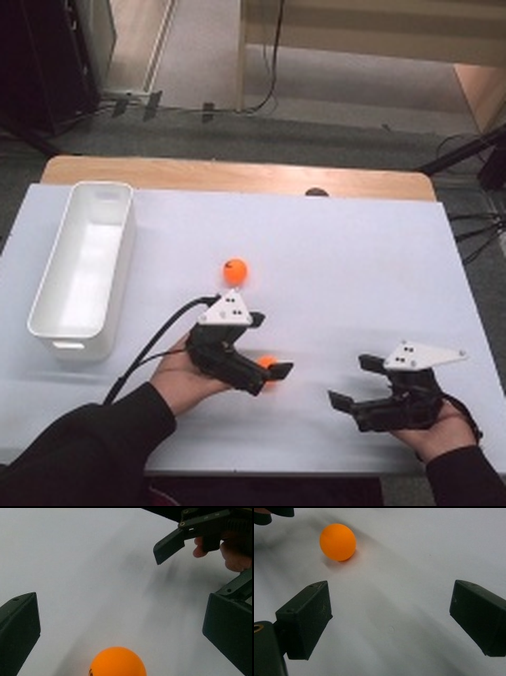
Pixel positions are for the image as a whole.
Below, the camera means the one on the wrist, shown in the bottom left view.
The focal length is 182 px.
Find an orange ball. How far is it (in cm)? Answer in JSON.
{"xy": [117, 673], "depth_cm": 11.0}
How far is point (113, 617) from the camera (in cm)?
18.3
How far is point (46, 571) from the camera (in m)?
0.20
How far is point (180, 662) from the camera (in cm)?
16.5
